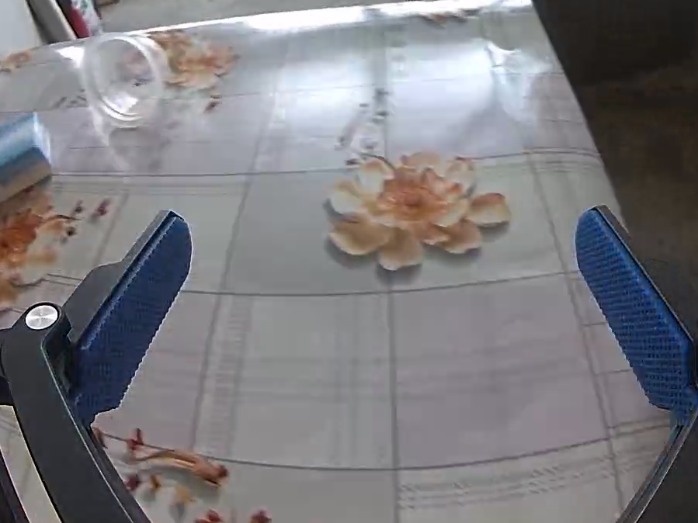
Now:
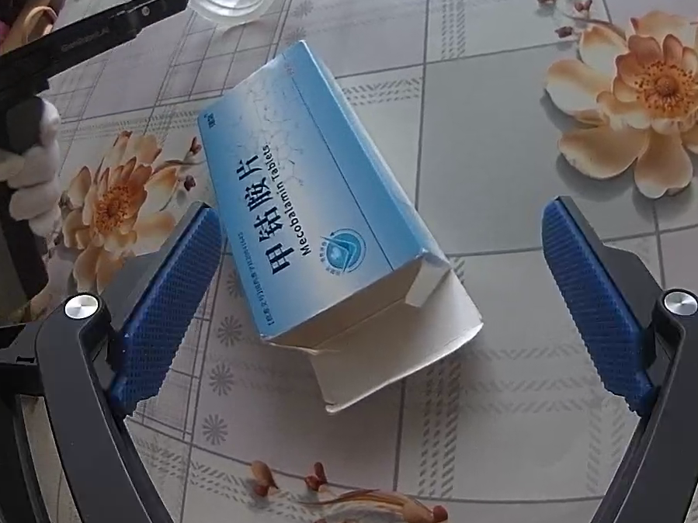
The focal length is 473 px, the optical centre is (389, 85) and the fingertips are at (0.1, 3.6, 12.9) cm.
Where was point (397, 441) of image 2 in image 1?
[194, 415]
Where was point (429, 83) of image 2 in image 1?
[251, 186]
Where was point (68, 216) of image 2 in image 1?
out of view
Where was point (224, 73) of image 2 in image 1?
[109, 160]
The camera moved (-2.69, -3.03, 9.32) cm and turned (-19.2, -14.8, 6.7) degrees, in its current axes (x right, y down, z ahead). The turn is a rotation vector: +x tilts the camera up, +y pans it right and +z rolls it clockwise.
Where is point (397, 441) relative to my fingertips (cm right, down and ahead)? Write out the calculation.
Same point in image 1: (194, 415)
Lens distortion: too large to triangulate
Depth by eye ≈ 13.0 cm
Right of the camera ≈ 0.3 cm
Down from the camera ≈ 12.4 cm
Offset = (right, down, depth) - fingertips = (0.3, 12.4, 13.0) - (0.1, 3.6, 12.9) = (0.2, 8.8, 0.1) cm
Would the fingertips close on that exact spot? no
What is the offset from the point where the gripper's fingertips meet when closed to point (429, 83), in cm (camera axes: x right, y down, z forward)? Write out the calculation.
Same point in image 1: (251, 186)
Lens distortion: too large to triangulate
Depth by eye ≈ 21.9 cm
Right of the camera = (x - centre x) · depth / focal length = (429 - 389) · 21.9 / 473 = 1.9 cm
Down from the camera = (y - centre y) · depth / focal length = (83 - 85) · 21.9 / 473 = -0.1 cm
Offset = (right, down, depth) - fingertips = (1.9, -0.1, 21.9) - (0.1, 3.6, 12.9) = (1.8, -3.7, 9.0) cm
Would the fingertips close on that exact spot? no
